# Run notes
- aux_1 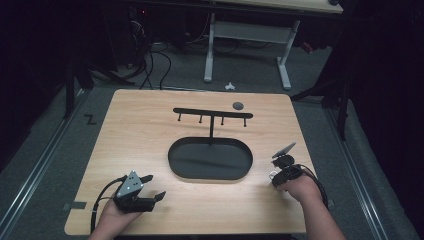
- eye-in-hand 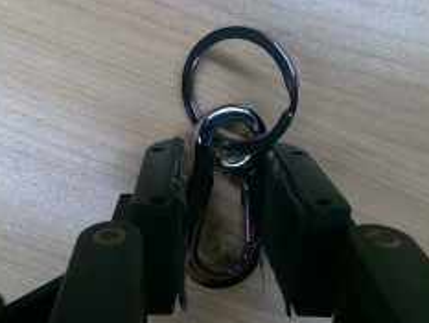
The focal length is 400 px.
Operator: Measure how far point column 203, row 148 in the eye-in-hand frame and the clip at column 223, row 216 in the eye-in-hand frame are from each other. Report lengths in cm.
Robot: 1.7
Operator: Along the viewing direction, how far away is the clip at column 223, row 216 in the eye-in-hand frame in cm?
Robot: 9.5
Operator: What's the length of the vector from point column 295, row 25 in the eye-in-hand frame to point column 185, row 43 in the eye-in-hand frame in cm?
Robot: 2.9
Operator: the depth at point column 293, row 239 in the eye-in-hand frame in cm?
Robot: 7.6
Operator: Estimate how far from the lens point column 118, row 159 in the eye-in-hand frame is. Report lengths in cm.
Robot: 10.8
